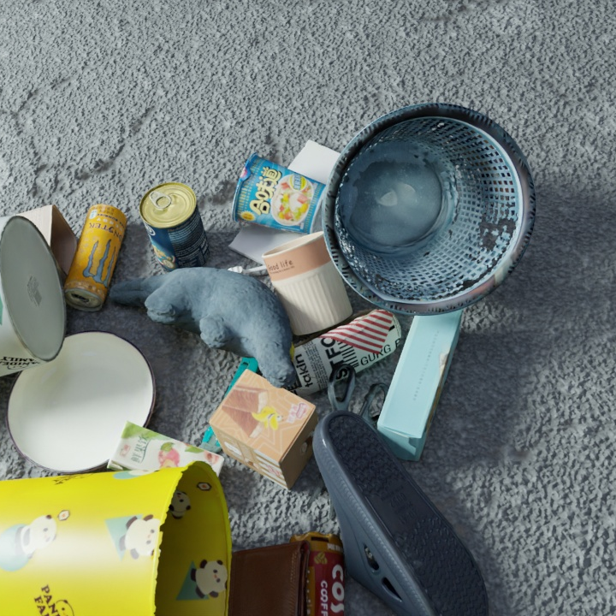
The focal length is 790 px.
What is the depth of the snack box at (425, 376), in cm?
89.6
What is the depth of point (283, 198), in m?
0.993
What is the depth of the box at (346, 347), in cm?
95.1
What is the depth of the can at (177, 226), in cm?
104.9
